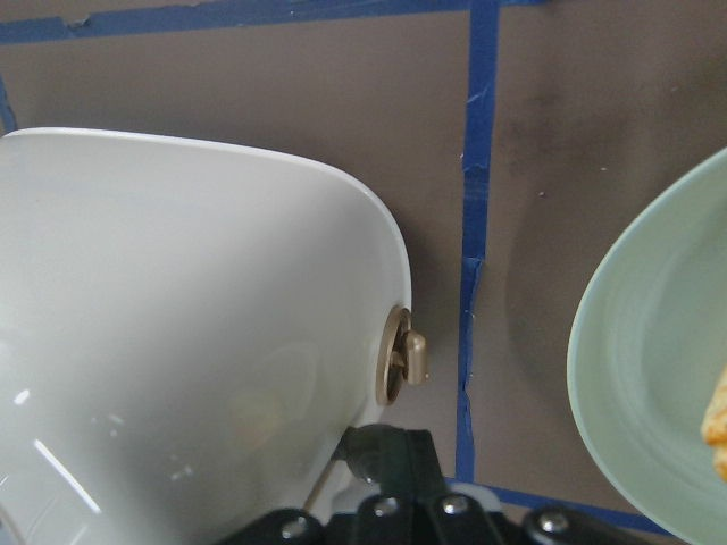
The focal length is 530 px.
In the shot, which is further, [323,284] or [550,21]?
[550,21]

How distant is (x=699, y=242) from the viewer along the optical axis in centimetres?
18.8

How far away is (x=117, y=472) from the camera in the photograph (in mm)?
104

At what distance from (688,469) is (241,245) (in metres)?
0.214

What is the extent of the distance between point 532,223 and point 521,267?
2.0 centimetres

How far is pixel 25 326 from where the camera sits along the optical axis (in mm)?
111

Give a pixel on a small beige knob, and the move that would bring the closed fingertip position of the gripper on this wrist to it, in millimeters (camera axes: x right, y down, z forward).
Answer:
[411,357], offset (5, -26, 41)

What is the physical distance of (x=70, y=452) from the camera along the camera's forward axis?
102 mm

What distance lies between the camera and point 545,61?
0.186 metres

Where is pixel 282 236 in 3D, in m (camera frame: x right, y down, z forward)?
(-0.026, -0.010, 0.157)

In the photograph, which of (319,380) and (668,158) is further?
(668,158)

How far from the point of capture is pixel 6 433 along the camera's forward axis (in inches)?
4.01

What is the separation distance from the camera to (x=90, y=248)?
13.6 cm

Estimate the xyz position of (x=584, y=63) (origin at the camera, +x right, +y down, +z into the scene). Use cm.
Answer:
(7.5, -7.2, 18.3)

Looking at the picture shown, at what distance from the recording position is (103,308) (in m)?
0.117

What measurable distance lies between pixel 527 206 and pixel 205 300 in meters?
0.136

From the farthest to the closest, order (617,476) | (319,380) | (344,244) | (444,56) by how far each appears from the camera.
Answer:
(617,476)
(444,56)
(344,244)
(319,380)

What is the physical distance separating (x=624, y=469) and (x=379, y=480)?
143mm
